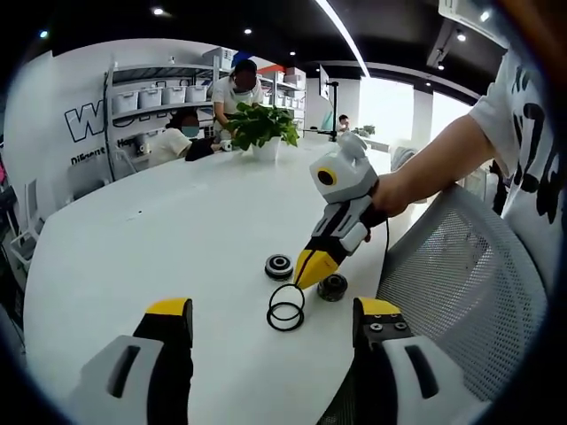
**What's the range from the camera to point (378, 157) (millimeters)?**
It's about 1244mm away.

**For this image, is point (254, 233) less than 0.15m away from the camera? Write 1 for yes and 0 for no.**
0

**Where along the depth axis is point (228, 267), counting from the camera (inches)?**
It's roughly 11.4in from the lens.

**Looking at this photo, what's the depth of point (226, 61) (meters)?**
Approximately 1.913m.

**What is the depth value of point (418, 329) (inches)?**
Its depth is about 5.9in.

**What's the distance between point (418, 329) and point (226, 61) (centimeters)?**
Around 307.6cm, point to point.

